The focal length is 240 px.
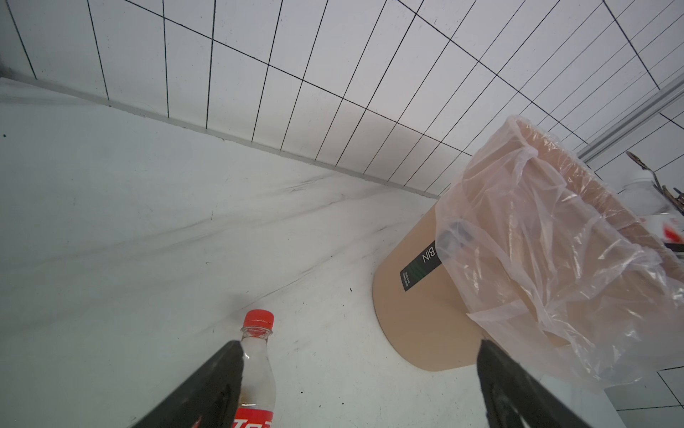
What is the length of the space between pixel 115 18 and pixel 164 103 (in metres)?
0.108

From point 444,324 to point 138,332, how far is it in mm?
315

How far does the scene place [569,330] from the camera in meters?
0.177

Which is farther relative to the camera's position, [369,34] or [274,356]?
[369,34]

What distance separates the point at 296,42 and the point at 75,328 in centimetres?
41.2

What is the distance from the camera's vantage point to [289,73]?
40.1 centimetres

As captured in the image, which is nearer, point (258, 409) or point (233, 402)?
point (233, 402)

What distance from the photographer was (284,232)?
0.376 m

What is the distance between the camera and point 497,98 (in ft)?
1.678

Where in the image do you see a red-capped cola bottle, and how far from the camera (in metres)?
[257,366], 0.225 metres

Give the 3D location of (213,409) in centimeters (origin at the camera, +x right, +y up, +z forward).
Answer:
(-4.6, -6.1, 8.0)

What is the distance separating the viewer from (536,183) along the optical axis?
18.4 cm

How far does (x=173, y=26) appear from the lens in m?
0.330

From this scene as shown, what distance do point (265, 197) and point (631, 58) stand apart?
770 mm

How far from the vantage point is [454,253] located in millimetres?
234

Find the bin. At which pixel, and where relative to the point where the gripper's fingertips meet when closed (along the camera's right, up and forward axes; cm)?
(407,315), offset (7.6, -7.4, 21.9)

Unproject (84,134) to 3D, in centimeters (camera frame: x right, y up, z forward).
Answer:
(-34.7, 9.7, 31.3)

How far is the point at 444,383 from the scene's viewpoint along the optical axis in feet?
1.202

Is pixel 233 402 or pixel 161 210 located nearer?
pixel 233 402
